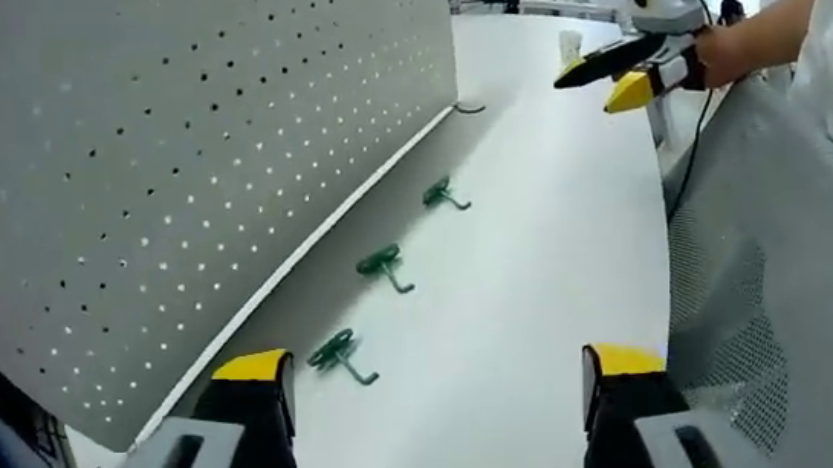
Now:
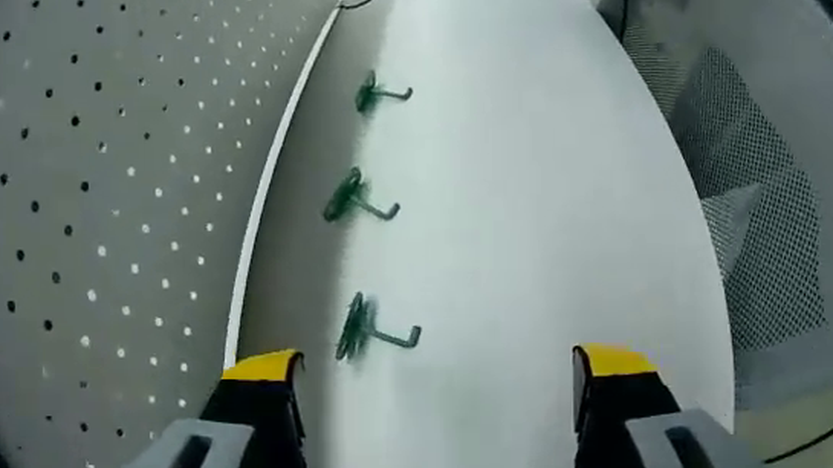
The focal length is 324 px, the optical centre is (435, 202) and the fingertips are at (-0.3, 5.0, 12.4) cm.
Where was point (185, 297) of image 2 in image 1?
[210, 284]
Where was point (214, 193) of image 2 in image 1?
[269, 226]
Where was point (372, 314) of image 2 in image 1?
[352, 350]
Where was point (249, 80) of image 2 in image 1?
[337, 152]
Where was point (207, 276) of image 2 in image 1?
[234, 280]
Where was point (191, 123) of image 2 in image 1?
[275, 166]
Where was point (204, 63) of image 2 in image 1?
[303, 124]
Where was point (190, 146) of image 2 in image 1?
[266, 183]
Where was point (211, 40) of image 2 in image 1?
[321, 107]
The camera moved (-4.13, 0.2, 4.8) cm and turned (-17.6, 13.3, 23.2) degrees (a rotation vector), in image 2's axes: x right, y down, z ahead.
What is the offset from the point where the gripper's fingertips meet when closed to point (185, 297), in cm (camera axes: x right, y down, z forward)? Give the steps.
In image 1: (210, 284)
Lens distortion: too large to triangulate
Estimated depth ~ 16.2 cm
Right of the camera ~ -16.7 cm
Down from the camera ~ 6.4 cm
Offset = (right, down, depth) - fingertips = (-16.7, 6.4, 16.2) - (-0.3, 5.0, 12.4) = (-16.4, 1.4, 3.8) cm
Between the fingers? no
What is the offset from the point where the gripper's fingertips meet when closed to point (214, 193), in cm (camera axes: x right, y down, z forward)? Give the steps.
In image 1: (269, 226)
Lens distortion: too large to triangulate
Estimated depth ~ 20.2 cm
Right of the camera ~ -16.6 cm
Down from the camera ~ -0.6 cm
Offset = (right, down, depth) - fingertips = (-16.6, -0.6, 20.2) - (-0.3, 5.0, 12.4) = (-16.3, -5.6, 7.8) cm
Between the fingers? no
